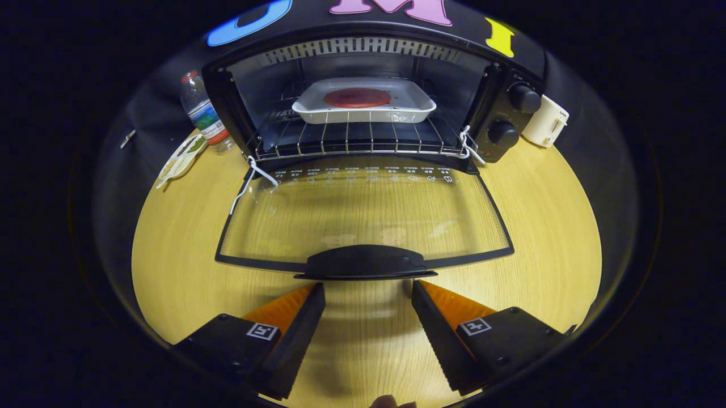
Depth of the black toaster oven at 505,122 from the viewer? I'd say 0.137 m.
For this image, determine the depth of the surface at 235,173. Its depth is about 0.228 m.
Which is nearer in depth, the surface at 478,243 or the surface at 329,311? The closer one is the surface at 329,311.
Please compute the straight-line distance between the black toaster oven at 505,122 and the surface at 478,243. About 0.157 m.
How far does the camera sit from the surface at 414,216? The surface at 414,216 sits about 0.189 m away.
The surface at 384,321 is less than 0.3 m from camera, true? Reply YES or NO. YES.
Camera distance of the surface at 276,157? Looks like 0.186 m.
